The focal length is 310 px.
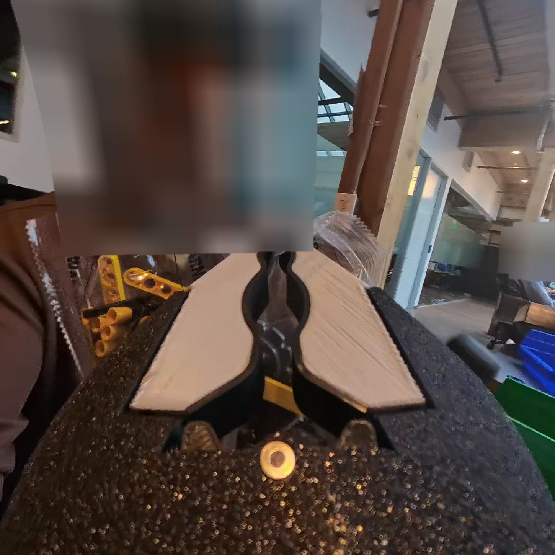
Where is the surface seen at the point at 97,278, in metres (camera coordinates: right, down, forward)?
(-0.090, -0.001, 0.155)

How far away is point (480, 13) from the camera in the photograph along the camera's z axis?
2860 millimetres

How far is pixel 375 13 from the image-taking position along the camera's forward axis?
2.631 metres

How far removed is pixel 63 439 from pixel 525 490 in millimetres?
82

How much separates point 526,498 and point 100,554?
65 mm

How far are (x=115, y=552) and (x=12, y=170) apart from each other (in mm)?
2343

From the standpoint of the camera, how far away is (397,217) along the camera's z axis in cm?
104.7

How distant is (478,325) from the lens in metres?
4.860

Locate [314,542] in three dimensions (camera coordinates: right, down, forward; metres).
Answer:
(0.005, 0.036, 0.045)

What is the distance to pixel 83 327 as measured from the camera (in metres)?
0.167

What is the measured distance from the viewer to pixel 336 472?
0.052 m

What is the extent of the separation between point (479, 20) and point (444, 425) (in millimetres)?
4406

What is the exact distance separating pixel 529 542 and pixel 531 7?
4.339 meters

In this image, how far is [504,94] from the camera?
402.7cm

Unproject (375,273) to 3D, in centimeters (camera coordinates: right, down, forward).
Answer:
(6.1, -0.4, 19.1)

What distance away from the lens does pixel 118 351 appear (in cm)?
7.7

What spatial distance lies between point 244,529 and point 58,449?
3.8 centimetres

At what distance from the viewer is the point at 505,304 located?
0.996 metres
